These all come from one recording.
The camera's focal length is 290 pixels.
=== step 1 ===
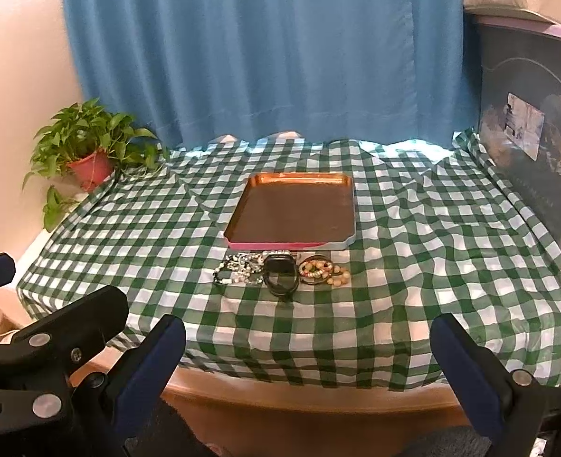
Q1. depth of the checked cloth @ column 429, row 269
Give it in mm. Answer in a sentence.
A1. The checked cloth @ column 429, row 269 lies at roughly 426 mm from the camera.

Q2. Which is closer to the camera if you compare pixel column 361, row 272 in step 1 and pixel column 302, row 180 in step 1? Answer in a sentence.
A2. Looking at pixel column 361, row 272 in step 1 and pixel column 302, row 180 in step 1, the camera sits closer to pixel column 361, row 272 in step 1.

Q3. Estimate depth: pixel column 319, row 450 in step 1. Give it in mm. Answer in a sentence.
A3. The image puts pixel column 319, row 450 in step 1 at a depth of 633 mm.

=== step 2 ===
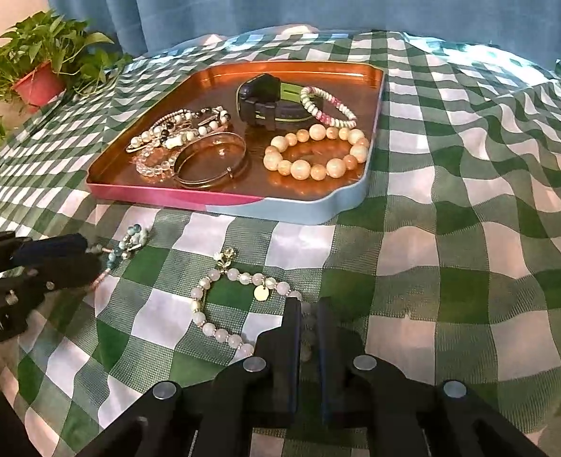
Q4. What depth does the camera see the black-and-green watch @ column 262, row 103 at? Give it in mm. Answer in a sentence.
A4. The black-and-green watch @ column 262, row 103 sits 224 mm from the camera.

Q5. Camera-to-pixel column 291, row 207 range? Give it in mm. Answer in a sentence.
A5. From the lens, pixel column 291, row 207 is about 154 mm away.

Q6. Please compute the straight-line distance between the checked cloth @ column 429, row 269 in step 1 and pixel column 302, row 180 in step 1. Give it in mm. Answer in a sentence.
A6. The estimated distance from pixel column 302, row 180 in step 1 to the checked cloth @ column 429, row 269 in step 1 is 380 mm.

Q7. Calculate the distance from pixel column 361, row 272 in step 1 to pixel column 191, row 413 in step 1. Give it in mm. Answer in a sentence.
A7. In the real scene, pixel column 361, row 272 in step 1 and pixel column 191, row 413 in step 1 are separated by 718 mm, point to point.

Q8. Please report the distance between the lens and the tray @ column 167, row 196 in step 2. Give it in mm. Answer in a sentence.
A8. From where the picture was taken, the tray @ column 167, row 196 in step 2 is about 185 mm away.

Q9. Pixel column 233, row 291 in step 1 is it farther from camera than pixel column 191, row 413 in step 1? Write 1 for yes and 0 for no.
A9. 0

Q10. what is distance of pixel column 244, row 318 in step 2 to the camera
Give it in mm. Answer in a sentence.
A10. The camera is separated from pixel column 244, row 318 in step 2 by 131 mm.

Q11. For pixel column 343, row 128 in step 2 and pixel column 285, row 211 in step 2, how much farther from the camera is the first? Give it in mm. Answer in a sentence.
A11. The range offset of pixel column 343, row 128 in step 2 beyond pixel column 285, row 211 in step 2 is 51 mm.

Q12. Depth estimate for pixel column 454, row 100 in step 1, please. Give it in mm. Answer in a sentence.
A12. The range from the camera to pixel column 454, row 100 in step 1 is 622 mm.

